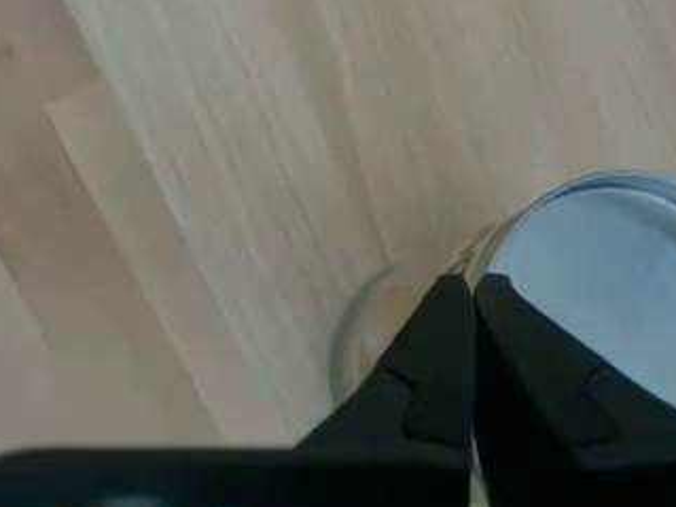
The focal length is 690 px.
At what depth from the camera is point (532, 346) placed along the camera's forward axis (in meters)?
0.080

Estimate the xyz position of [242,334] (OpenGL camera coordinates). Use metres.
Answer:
(-0.027, -0.023, -0.202)

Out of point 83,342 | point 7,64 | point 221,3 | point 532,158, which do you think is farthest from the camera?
point 83,342

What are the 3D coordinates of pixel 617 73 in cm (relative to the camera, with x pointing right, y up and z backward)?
(9.2, 5.9, -21.5)

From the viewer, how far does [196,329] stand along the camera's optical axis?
34.7 centimetres

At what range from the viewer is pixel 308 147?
0.199 metres

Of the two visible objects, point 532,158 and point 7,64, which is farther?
point 7,64

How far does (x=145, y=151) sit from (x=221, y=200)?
24 mm

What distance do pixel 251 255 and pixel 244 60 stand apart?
2.17 inches

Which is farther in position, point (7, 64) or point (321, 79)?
point (7, 64)

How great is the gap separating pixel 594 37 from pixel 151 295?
0.232m

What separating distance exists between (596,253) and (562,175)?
84 millimetres

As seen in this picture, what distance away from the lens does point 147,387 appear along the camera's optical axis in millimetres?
346

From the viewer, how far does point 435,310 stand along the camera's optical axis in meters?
0.093

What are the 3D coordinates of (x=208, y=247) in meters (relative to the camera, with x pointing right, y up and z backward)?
(-0.036, 0.002, -0.197)

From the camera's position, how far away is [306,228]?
0.662 feet

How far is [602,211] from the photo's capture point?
5.43 inches

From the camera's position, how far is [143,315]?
0.340 metres

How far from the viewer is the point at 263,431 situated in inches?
14.18

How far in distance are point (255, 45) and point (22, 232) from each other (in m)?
0.185

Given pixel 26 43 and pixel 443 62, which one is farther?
pixel 26 43

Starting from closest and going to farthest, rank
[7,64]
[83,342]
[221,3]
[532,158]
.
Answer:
1. [221,3]
2. [532,158]
3. [7,64]
4. [83,342]

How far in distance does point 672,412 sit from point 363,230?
14.4 centimetres
